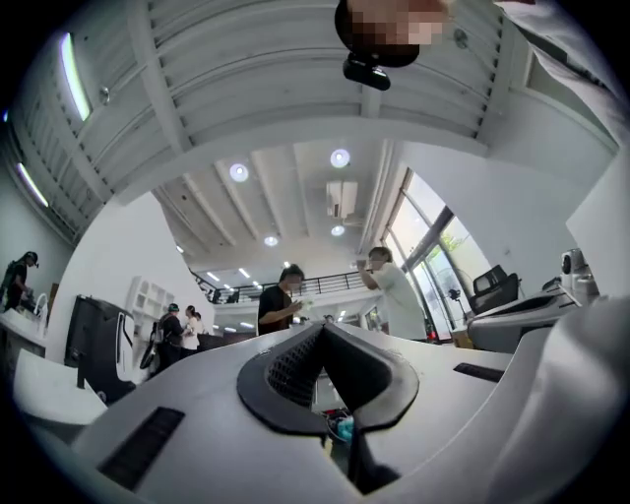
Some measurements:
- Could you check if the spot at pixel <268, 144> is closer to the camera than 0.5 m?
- no
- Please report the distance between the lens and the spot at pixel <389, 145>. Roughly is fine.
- 3.1 m
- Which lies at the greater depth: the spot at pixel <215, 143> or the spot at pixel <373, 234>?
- the spot at pixel <373, 234>
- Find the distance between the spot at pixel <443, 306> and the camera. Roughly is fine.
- 2.9 m
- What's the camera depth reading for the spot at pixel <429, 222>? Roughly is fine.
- 3.2 m
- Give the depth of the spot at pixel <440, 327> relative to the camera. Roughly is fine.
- 3.0 m
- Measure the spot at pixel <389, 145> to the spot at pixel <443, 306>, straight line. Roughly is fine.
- 4.3 m
